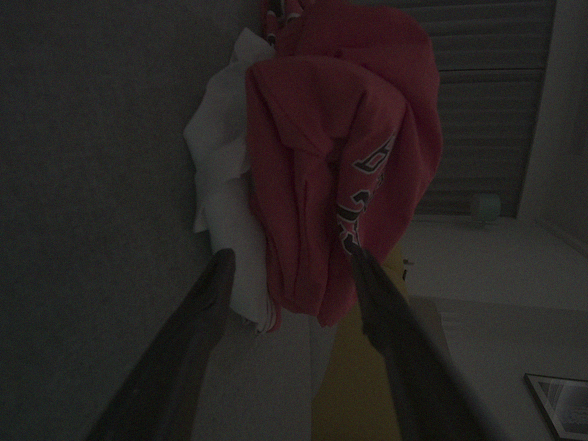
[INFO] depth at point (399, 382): 0.066 m
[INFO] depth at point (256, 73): 0.121 m
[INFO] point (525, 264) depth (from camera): 2.303 m
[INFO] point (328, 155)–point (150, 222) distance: 0.083 m
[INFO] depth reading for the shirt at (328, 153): 0.134 m
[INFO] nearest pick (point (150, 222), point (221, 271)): point (221, 271)
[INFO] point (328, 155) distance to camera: 0.135 m
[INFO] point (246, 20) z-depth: 0.207 m
